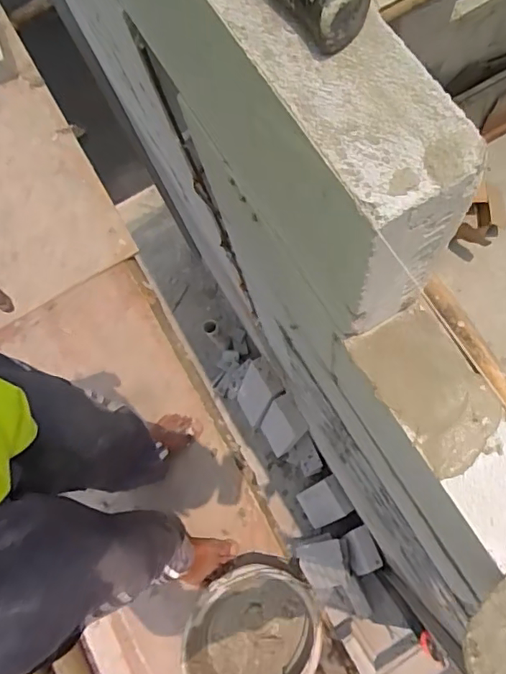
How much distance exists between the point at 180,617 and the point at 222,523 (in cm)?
20.1

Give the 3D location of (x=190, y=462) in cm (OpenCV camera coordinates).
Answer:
(-13.6, 28.9, 128.4)

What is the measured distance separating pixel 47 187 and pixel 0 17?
0.72 metres

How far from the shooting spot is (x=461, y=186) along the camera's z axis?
25.0 cm

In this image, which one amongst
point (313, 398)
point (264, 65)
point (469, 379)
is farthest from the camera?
point (313, 398)

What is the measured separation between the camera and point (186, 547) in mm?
1152

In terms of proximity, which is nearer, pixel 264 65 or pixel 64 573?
pixel 264 65

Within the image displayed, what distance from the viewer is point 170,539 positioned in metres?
1.02

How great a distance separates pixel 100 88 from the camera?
2.19m

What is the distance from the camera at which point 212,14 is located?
0.995 feet

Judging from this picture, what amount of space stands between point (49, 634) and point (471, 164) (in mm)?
624

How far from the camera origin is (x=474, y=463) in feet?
1.29

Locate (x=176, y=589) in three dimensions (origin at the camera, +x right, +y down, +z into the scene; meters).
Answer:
(-0.153, 0.537, 1.192)

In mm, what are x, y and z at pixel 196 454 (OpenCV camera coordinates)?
(-121, 271, 1280)

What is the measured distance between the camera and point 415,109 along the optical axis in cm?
25.4

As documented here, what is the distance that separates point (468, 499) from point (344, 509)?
100.11 inches

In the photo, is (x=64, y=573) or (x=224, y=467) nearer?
(x=64, y=573)

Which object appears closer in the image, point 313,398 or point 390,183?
point 390,183

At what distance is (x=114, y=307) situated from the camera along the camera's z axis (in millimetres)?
1443

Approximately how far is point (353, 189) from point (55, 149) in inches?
62.47

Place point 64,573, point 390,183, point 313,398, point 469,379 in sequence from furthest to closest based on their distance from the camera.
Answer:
point 313,398 → point 64,573 → point 469,379 → point 390,183

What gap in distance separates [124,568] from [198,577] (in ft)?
1.60

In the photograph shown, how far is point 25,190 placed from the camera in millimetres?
1602
